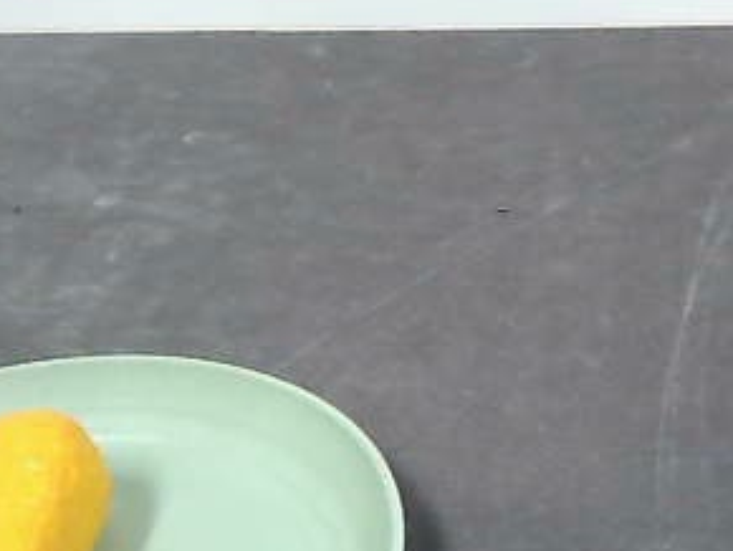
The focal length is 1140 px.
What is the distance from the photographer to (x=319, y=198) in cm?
54.7

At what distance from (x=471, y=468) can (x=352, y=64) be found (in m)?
0.424

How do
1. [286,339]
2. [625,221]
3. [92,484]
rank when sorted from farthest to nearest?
1. [625,221]
2. [286,339]
3. [92,484]

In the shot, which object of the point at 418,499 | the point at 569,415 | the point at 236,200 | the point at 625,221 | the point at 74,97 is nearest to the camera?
the point at 418,499

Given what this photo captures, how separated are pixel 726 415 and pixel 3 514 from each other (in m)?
0.221

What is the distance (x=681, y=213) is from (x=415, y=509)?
228 millimetres

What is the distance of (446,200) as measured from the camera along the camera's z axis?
53.3 centimetres

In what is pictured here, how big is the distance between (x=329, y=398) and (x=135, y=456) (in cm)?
6.9

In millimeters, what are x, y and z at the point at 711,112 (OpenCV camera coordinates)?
(184, -87, 607)

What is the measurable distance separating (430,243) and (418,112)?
0.163 meters

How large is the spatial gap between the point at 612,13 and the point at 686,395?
17.20 inches

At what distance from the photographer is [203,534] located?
0.327 m

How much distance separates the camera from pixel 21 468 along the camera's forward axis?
0.301 metres

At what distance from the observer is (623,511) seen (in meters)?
0.326

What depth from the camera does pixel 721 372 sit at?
0.385 metres

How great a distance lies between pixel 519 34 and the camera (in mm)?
763

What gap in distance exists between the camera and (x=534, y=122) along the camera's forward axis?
615 mm

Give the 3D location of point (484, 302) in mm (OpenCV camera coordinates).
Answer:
(46, 10, 445)

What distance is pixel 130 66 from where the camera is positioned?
2.451 ft

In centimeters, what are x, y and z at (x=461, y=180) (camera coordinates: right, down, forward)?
(4.6, -4.5, 55.2)

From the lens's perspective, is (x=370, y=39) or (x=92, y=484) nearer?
(x=92, y=484)

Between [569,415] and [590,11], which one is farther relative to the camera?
[590,11]

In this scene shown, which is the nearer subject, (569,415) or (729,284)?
(569,415)
